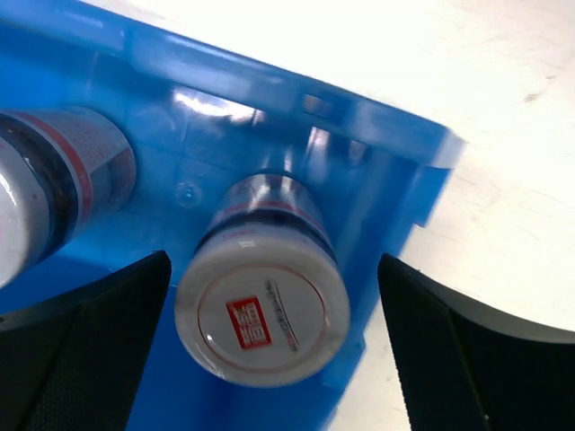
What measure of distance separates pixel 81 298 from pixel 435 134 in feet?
0.333

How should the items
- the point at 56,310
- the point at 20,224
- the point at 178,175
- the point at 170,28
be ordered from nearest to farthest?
the point at 56,310, the point at 20,224, the point at 170,28, the point at 178,175

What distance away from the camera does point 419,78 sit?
188 mm

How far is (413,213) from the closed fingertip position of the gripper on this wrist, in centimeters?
6.5

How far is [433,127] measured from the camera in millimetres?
89

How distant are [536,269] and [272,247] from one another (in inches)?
8.12

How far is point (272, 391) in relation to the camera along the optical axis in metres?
0.199

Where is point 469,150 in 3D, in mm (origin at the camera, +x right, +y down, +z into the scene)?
(105, -41, 202)

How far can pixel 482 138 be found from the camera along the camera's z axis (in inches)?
7.85

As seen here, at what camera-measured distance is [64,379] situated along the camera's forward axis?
0.079m

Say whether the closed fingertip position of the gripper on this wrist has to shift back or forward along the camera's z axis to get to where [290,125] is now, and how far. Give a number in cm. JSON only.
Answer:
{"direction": "forward", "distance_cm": 4.3}

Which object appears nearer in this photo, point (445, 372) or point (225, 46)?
point (445, 372)

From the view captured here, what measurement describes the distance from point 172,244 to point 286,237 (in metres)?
0.123

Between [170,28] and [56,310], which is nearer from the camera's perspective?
[56,310]

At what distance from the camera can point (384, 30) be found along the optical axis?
7.07 inches

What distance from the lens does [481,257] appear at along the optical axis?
225mm

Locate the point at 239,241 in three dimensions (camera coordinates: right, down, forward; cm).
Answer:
(-1.6, 0.7, 11.4)

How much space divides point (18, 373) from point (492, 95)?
0.228m

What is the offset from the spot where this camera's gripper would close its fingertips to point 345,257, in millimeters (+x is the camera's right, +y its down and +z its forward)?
(40, 5, 58)

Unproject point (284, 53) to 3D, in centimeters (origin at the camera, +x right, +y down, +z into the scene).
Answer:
(-0.2, -8.7, 18.2)

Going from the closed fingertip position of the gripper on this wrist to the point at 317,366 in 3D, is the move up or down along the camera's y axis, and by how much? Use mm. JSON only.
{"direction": "down", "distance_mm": 36}

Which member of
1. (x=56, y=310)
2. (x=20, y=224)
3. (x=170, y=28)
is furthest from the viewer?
(x=170, y=28)

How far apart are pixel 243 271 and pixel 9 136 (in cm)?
8.9

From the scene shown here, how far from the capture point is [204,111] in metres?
0.190

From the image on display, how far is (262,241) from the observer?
0.370 ft

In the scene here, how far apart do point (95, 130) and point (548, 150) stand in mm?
245

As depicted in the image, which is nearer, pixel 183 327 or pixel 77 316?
pixel 77 316
